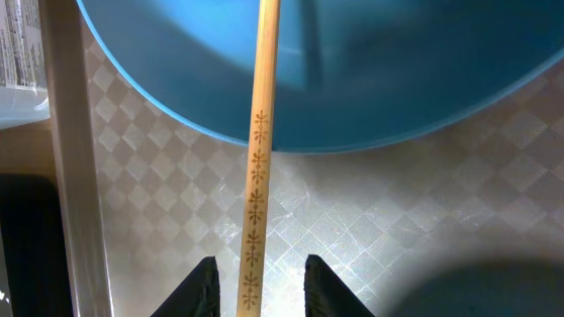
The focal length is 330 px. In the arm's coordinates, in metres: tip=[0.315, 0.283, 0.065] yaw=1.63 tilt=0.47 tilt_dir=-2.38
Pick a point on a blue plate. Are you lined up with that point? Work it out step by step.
Blue plate: pixel (402, 54)
Going straight down, the gripper lands at: (259, 277)
Offset right in the picture ≈ 0.044 m
Offset up in the picture ≈ 0.078 m
Picture right, in the arm's axes = (cos(yaw), sin(yaw)) = (cos(1.63), sin(1.63)) = (-0.059, 0.998)
Picture up, in the arm's axes = (-sin(yaw), cos(yaw)) = (-0.998, -0.059)
Move = offset right × picture right + offset up × picture up = 0.044 × (-0.059, 0.998) + 0.078 × (-0.998, -0.059) = (-0.080, 0.039) m
Goal = tip + move = (0.315, 0.283) + (-0.080, 0.039) = (0.235, 0.322) m
Length of the move = √((-0.080)² + 0.039²) = 0.089 m
Lined up (within 0.02 m)? 0.089 ≥ 0.02, so no
